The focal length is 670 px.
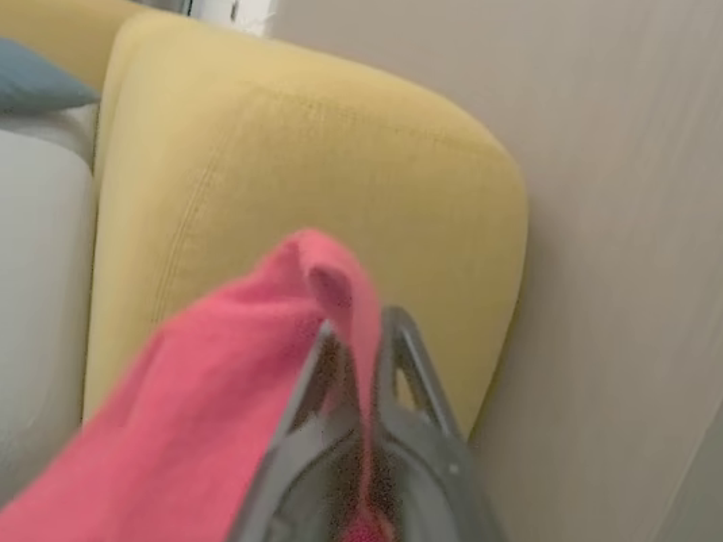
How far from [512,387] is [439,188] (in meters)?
0.198

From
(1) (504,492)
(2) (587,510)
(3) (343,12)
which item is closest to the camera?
(2) (587,510)

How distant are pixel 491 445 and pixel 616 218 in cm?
22.5

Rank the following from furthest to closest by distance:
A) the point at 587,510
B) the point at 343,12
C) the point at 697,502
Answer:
the point at 343,12 > the point at 587,510 > the point at 697,502

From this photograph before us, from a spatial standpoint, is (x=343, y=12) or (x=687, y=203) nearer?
(x=687, y=203)

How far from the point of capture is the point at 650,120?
47.9cm

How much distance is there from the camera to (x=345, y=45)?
1.129 metres

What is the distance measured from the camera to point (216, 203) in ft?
1.439

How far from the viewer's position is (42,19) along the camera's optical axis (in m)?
2.403

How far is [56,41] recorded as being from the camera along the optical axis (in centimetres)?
243.0

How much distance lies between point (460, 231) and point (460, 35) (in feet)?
1.191

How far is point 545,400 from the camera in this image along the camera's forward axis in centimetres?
52.9

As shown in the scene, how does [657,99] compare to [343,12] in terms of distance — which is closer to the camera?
[657,99]

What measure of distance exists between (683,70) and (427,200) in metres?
0.197

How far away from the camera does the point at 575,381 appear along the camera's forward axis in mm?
506

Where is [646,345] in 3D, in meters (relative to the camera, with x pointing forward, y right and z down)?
(0.450, 0.193, 0.051)

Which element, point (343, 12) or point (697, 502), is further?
point (343, 12)

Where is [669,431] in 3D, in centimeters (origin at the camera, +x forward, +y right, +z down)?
(42.3, 19.7, 10.3)

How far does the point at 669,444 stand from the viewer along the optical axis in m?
0.422

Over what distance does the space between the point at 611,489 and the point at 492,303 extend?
0.514 feet

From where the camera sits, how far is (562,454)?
50.3cm

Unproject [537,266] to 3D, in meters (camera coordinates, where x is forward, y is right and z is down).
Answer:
(0.565, 0.149, -0.003)

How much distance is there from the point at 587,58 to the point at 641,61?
0.206 feet
